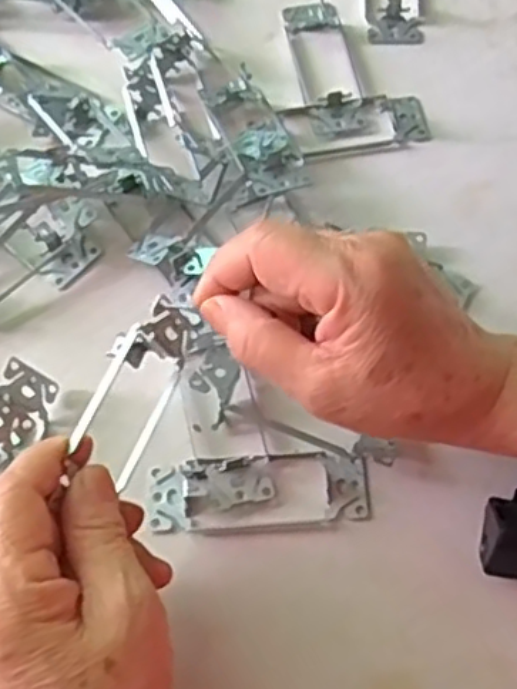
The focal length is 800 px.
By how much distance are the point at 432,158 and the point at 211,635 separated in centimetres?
29.3

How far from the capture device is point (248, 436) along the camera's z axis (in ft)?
1.33

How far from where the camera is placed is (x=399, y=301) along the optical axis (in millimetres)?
307

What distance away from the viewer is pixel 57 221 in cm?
44.4

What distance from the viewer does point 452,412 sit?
1.058 ft

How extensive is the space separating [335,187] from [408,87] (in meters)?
0.09

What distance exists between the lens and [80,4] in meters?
0.52

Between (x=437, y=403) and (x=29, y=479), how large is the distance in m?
0.16

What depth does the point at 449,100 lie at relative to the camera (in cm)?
48.9

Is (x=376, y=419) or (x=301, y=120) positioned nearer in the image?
(x=376, y=419)

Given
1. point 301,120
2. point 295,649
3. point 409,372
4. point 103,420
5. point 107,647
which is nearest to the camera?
point 107,647

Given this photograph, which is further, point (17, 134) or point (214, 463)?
point (17, 134)

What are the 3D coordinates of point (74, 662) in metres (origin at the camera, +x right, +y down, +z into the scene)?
(-0.063, 0.110, 0.278)

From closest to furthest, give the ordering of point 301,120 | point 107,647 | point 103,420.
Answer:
point 107,647, point 103,420, point 301,120

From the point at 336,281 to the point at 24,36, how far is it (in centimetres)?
33.4

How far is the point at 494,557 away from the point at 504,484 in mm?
39

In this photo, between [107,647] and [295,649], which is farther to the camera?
[295,649]

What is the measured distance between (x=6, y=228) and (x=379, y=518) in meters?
0.25

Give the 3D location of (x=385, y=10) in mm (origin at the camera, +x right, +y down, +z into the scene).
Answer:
(81, -212, 509)

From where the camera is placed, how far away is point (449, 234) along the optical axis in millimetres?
446

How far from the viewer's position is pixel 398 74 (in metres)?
0.50

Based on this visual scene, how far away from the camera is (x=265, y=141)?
455 millimetres

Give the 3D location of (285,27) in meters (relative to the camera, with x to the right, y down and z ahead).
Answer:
(0.018, -0.203, 0.517)
